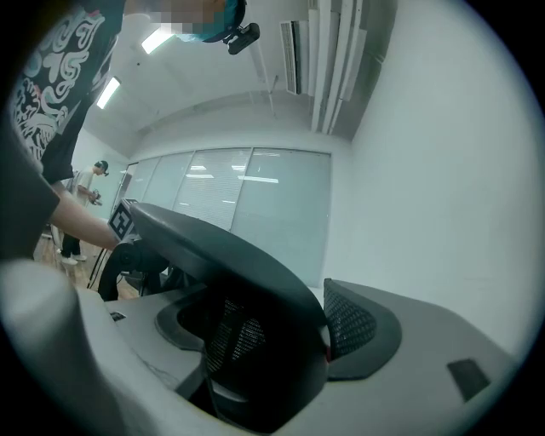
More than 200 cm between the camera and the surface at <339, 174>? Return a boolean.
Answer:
false
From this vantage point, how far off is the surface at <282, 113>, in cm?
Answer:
178.9 cm
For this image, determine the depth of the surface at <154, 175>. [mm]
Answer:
2029 mm
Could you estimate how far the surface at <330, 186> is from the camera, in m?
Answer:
1.418 m
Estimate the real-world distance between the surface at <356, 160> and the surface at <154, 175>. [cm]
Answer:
351.0 cm
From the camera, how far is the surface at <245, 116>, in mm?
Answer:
1898 mm
